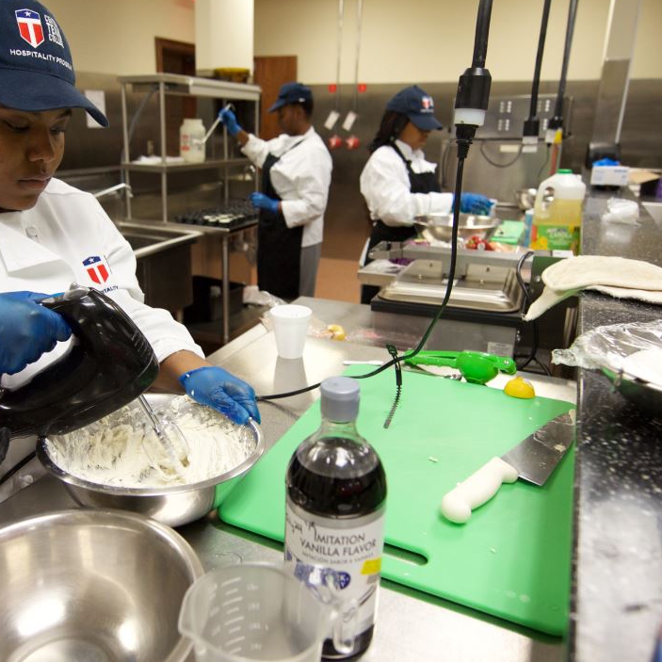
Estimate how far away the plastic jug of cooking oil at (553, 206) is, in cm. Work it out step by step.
Opposite edges: (563, 170), (552, 252)
True size: about 29.2 cm
Size in pixels = sqrt((563 - 552)^2 + (252 - 170)^2) = 83 px
Focal length: about 580 px
Depth = focal length * true size / size in pixels = 580 * 29.2 / 83 = 204.0 cm
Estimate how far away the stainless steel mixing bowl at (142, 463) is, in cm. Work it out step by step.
Opposite edges: (47, 438), (229, 480)
True size: about 23.7 cm
Size in pixels = sqrt((229 - 47)^2 + (480 - 438)^2) = 187 px
Depth = focal length * true size / size in pixels = 580 * 23.7 / 187 = 73.5 cm
